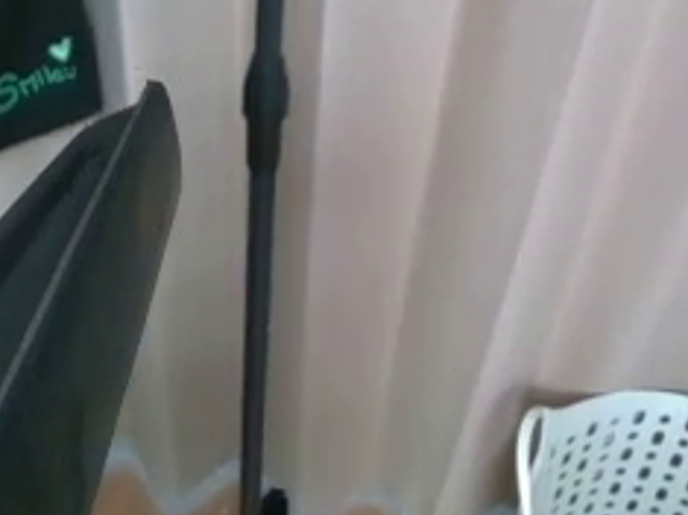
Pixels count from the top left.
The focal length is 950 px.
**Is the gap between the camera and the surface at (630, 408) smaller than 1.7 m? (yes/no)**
Yes.

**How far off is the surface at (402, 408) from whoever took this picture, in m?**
1.304 m.

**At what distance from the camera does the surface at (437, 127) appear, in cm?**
100.2 cm.

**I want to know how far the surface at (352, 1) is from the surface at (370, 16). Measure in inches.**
1.1 in.

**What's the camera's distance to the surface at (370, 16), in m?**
0.855 m.

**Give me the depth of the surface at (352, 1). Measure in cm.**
83.4 cm.

